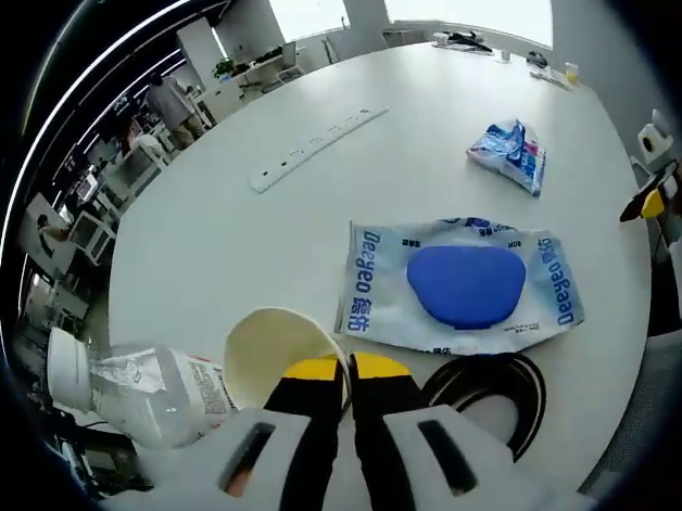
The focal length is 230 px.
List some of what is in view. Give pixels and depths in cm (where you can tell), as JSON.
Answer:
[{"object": "round white table", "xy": [427, 91], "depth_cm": 39.8}, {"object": "cream paper cup", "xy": [269, 350], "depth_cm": 11.9}, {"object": "small blue packet", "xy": [512, 155], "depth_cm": 20.6}, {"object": "coiled black cable", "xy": [492, 387]}, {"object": "long white power strip", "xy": [316, 145], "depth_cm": 34.7}, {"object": "clear plastic bottle", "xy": [149, 391]}]

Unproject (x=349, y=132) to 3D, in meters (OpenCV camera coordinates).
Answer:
(0.013, -0.207, 0.348)

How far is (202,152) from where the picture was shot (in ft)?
1.704

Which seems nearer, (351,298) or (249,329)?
(249,329)

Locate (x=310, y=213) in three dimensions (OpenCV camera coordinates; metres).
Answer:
(-0.037, -0.050, 0.266)

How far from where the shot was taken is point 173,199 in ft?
1.371

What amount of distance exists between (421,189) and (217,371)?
0.257m

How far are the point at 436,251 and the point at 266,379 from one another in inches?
6.49

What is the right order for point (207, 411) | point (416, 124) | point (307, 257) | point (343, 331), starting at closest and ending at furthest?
1. point (207, 411)
2. point (343, 331)
3. point (307, 257)
4. point (416, 124)

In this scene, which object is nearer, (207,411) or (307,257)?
(207,411)

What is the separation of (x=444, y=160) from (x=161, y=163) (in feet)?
7.752

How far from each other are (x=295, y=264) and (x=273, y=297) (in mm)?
42

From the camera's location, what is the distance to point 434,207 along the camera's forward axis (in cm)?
22.6

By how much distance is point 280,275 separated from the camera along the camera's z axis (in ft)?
0.756

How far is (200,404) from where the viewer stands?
0.075 m

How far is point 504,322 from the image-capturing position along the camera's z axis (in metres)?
0.144

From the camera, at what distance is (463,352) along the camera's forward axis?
0.136 m

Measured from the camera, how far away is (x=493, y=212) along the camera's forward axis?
20.5 centimetres
